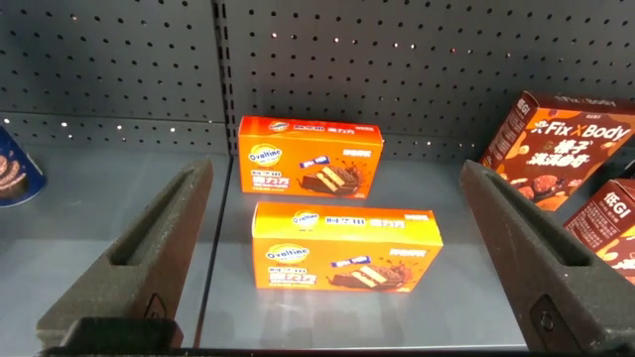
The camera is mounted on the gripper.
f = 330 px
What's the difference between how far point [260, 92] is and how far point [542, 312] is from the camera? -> About 36.2 centimetres
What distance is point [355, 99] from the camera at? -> About 45.5 centimetres
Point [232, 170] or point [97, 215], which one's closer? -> Point [97, 215]
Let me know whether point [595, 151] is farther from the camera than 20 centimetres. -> Yes
